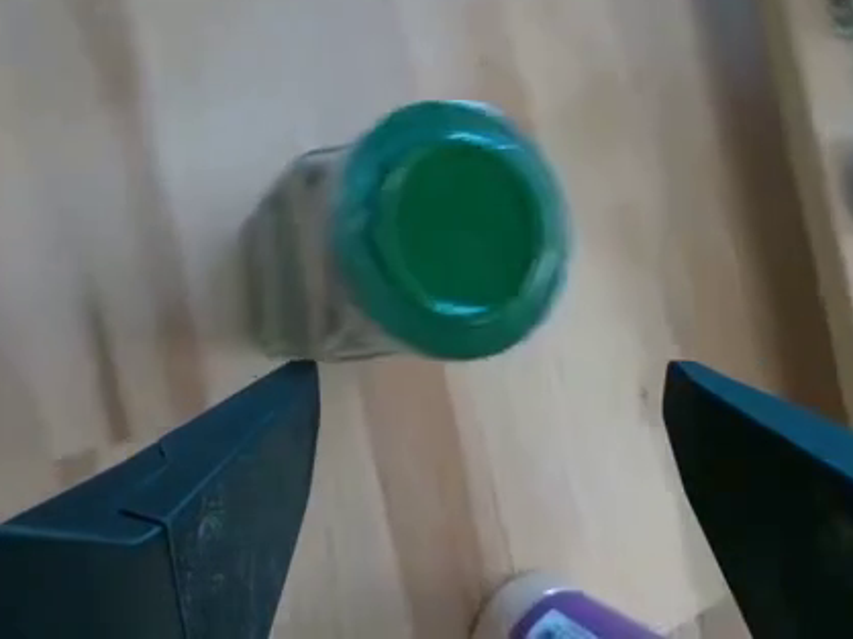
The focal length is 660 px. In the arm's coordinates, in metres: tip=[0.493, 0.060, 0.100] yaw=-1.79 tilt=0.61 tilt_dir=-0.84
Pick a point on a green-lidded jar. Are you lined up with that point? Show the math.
Green-lidded jar: pixel (431, 241)
Spot straight below the gripper: (334, 369)
Error right in the picture ≈ -0.011 m (as if seen from straight overhead; perspective puts the point's pixel right of the landing spot)
Error up in the picture ≈ 0.023 m
Picture right, in the arm's axes = (cos(yaw), sin(yaw)) = (cos(-1.79), sin(-1.79)) = (-0.217, -0.976)
Picture up, in the arm's axes = (-sin(yaw), cos(yaw)) = (0.976, -0.217)
Move = error right × picture right + error up × picture up = -0.011 × (-0.217, -0.976) + 0.023 × (0.976, -0.217) = (0.025, 0.006) m
Goal = tip + move = (0.493, 0.060) + (0.025, 0.006) = (0.518, 0.066) m
Length of the move = √(0.025² + 0.006²) = 0.026 m
Lined up (within 0.02 m)? 0.026 ≥ 0.02, so no
